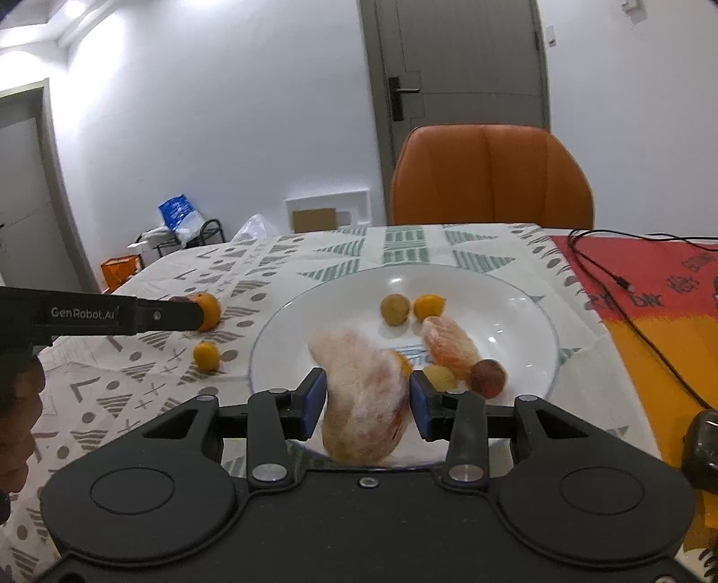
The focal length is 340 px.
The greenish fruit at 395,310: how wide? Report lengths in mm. Roughly 25 mm.
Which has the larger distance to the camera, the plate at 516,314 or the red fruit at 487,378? The plate.
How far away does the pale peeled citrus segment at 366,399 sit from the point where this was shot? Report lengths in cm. Roughly 12.3 cm.
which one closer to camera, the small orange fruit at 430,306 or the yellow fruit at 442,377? The yellow fruit.
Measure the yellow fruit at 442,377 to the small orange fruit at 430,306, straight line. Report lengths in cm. Roughly 8.9 cm.
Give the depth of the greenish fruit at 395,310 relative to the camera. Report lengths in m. Roughly 0.279 m.
